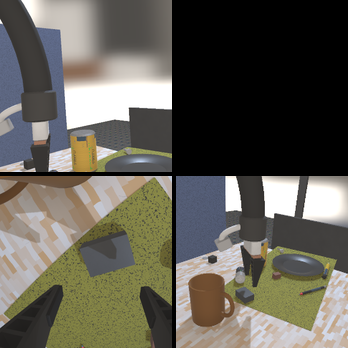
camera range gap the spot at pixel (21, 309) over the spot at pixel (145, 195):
8 cm.
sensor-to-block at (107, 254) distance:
15 cm.
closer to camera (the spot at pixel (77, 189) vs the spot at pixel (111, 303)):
The spot at pixel (77, 189).
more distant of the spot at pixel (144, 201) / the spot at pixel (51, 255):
The spot at pixel (51, 255).
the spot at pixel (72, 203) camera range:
15 cm.
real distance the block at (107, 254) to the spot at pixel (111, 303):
8 cm.
